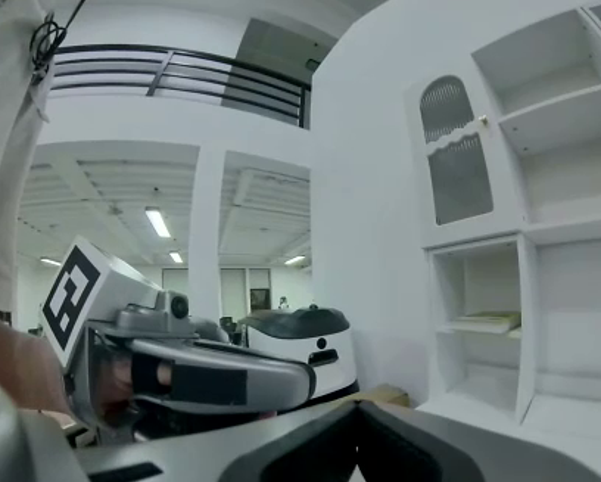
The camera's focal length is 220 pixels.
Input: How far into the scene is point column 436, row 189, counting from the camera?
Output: About 61 centimeters.
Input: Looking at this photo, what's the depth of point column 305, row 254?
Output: About 418 centimeters.
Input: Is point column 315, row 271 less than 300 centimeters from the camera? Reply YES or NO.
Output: YES.
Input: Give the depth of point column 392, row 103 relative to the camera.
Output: About 123 centimeters.
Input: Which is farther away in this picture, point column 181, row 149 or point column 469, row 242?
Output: Point column 181, row 149.
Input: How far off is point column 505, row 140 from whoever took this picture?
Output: About 45 centimeters.
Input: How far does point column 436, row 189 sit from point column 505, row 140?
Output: About 25 centimeters.
